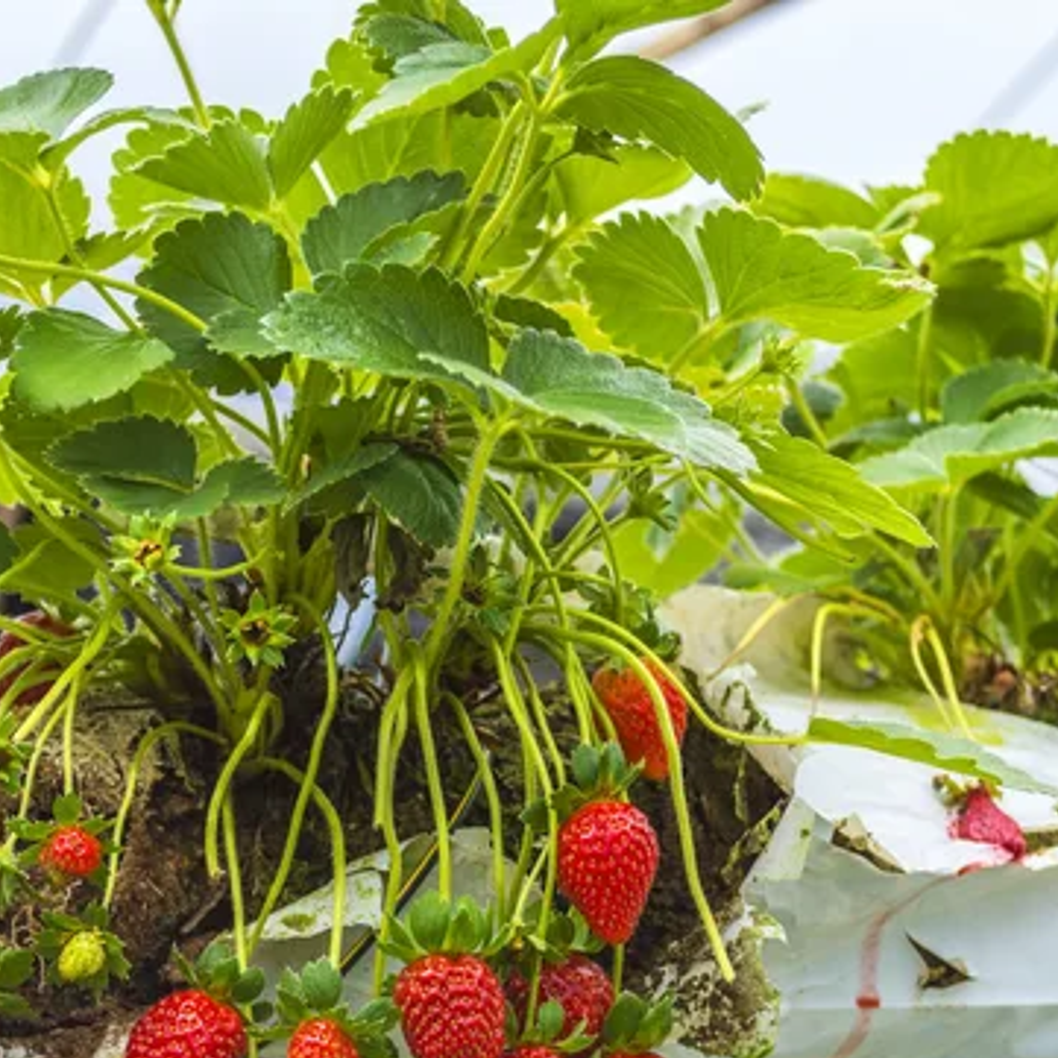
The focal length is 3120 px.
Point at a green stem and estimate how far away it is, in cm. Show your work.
Location: (675, 798)
Endpoints: (631, 652), (731, 980)
Span in the image = sqrt((731 - 631)^2 + (980 - 652)^2) = 343 px
Physical span: about 9.0 cm
Depth = focal length * physical span / span in the image = 3120 * 9.0 / 343 = 81.9 cm
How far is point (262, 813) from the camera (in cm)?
87.3
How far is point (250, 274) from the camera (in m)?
0.809
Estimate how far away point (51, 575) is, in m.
0.873
